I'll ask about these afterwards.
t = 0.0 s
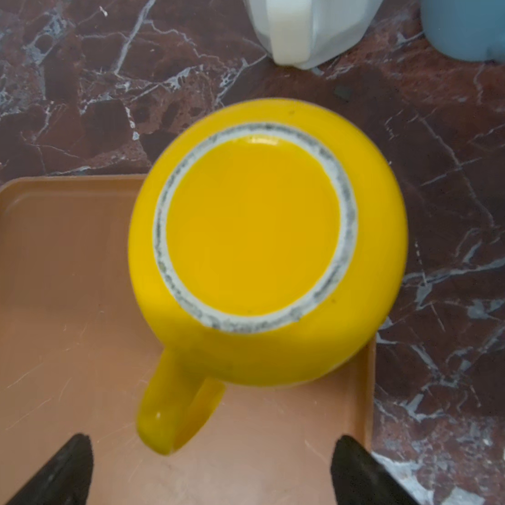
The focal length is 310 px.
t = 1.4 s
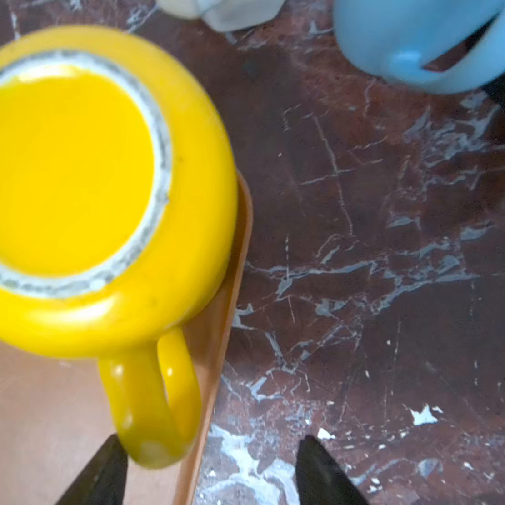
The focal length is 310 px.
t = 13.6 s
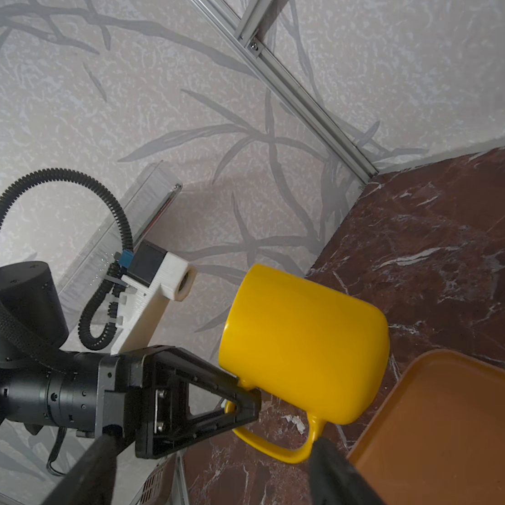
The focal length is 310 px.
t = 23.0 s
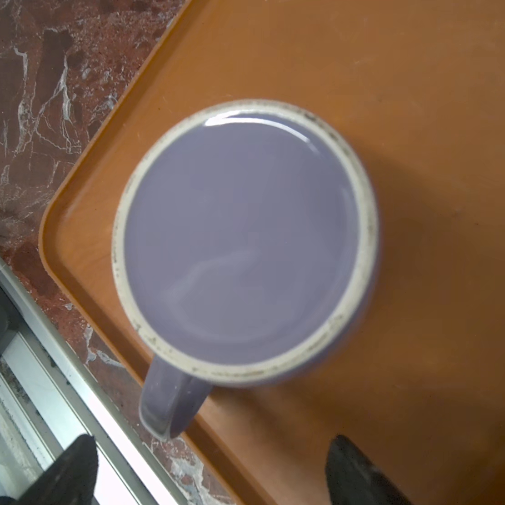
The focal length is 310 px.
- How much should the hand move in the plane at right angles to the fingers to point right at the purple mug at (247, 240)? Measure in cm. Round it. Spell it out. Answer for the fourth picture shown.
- right one centimetre, up six centimetres
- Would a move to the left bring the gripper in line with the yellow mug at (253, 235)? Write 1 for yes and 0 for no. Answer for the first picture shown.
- 0
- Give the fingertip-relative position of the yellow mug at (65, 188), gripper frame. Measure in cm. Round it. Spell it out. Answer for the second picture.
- left three centimetres, up seven centimetres, forward one centimetre
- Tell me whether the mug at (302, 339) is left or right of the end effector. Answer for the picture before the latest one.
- right
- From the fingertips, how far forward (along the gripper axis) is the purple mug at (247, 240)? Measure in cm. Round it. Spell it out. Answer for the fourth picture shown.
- two centimetres
